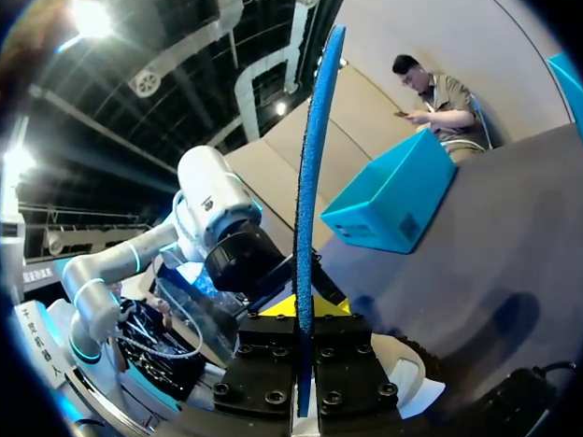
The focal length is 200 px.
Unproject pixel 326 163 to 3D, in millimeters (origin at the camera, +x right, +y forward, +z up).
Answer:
(419, 2304, 666)

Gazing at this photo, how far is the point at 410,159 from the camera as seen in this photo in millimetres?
355

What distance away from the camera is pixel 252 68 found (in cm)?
376.6

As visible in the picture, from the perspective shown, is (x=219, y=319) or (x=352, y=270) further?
(x=219, y=319)

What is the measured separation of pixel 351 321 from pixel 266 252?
0.132 m

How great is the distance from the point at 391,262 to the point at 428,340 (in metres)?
0.222

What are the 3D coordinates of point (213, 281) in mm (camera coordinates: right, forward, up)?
(-77, 174, -60)

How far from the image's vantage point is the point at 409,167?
353mm

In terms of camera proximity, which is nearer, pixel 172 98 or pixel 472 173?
pixel 472 173

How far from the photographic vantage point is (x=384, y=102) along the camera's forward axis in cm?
205.1

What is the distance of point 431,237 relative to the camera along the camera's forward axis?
31.7cm

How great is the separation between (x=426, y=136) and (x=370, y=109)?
2.234 metres

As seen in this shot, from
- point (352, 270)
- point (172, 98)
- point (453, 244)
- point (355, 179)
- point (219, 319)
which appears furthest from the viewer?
point (172, 98)

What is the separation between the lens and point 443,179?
36.9 cm

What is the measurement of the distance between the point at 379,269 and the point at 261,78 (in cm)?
557.4

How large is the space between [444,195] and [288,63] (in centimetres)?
580.7

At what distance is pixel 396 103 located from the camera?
2.012 m

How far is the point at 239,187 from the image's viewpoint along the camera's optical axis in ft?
0.925

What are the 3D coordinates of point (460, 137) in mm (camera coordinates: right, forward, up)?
(954, 747, 480)

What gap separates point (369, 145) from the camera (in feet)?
7.367

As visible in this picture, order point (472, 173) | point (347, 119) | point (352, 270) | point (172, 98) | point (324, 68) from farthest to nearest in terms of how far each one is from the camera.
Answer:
point (172, 98) → point (347, 119) → point (352, 270) → point (472, 173) → point (324, 68)

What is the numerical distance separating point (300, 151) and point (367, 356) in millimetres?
2402
